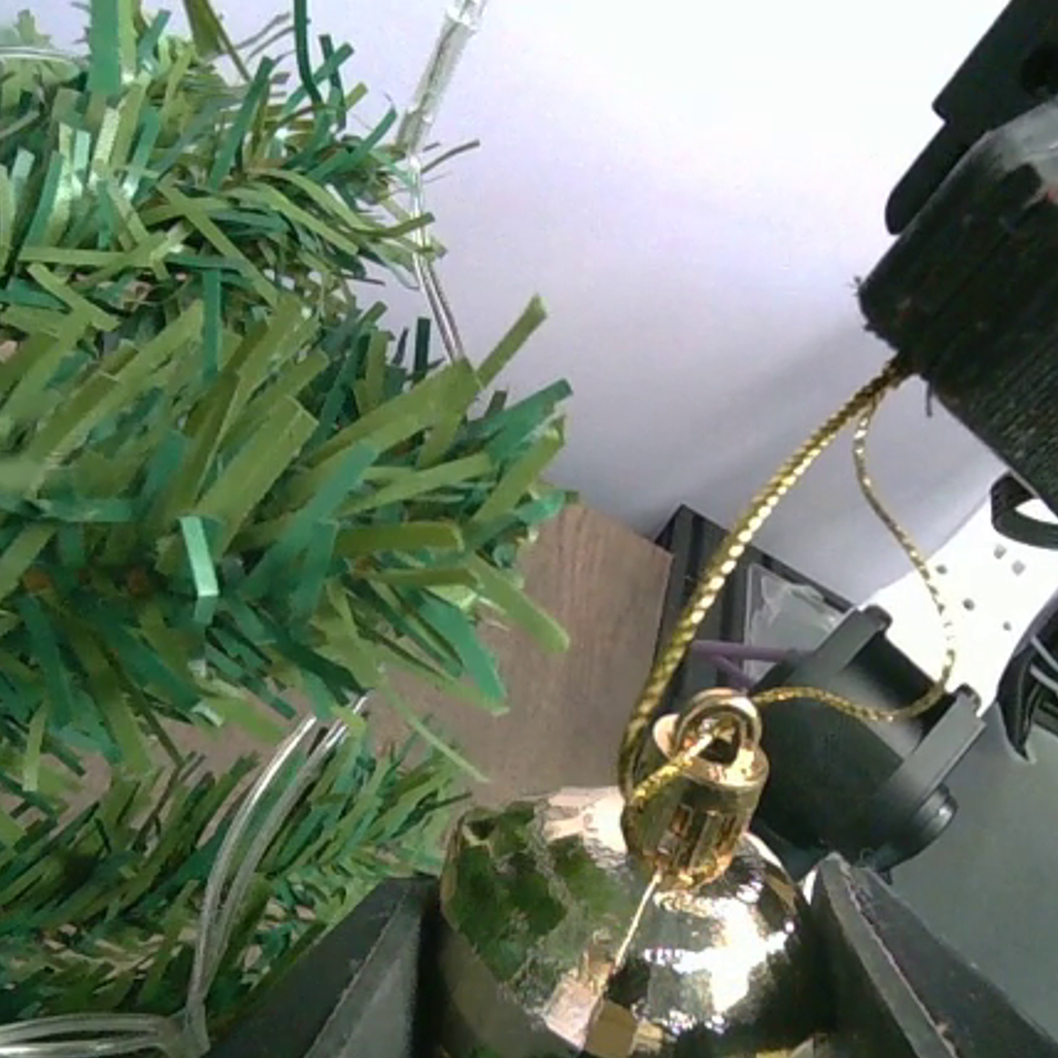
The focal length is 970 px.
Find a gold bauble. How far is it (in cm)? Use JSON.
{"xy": [631, 987], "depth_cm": 7.6}
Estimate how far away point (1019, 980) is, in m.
0.524
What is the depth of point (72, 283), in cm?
11.4
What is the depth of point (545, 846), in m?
0.083
